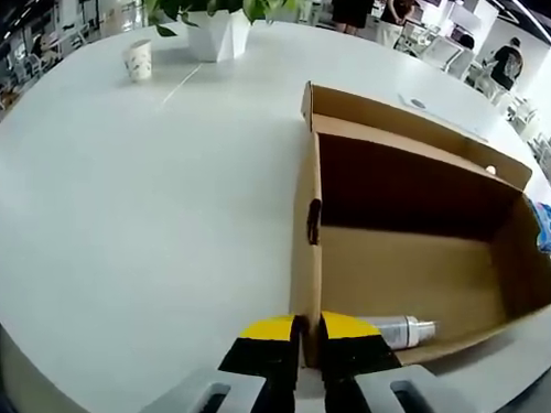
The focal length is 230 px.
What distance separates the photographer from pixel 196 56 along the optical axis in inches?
17.02

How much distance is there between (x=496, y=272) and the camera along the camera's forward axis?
0.196 metres

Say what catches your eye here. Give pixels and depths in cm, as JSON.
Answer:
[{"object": "shoe box", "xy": [412, 269], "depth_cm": 20.0}, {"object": "small silver bottle", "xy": [401, 332], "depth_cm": 14.1}, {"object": "paper cup", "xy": [139, 60], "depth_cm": 34.4}, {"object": "white bench", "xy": [115, 203], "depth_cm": 22.4}]

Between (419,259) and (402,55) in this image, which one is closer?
(419,259)

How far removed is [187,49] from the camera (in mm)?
501

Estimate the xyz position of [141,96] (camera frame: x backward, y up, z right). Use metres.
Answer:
(-0.352, 0.204, -0.261)

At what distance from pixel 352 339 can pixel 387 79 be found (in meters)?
0.612

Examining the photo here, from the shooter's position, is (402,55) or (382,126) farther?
(402,55)

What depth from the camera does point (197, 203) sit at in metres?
0.232

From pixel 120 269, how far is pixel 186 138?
7.21 inches

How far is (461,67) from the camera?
1902mm

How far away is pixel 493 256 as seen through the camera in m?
0.210

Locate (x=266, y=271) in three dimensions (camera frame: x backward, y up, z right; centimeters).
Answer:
(-19.8, -5.6, -0.9)

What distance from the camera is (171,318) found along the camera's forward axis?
0.166m

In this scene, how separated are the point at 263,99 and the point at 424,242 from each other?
0.313m

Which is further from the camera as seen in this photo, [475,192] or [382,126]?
[382,126]

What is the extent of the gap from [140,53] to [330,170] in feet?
1.492

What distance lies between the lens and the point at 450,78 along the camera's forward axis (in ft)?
2.270
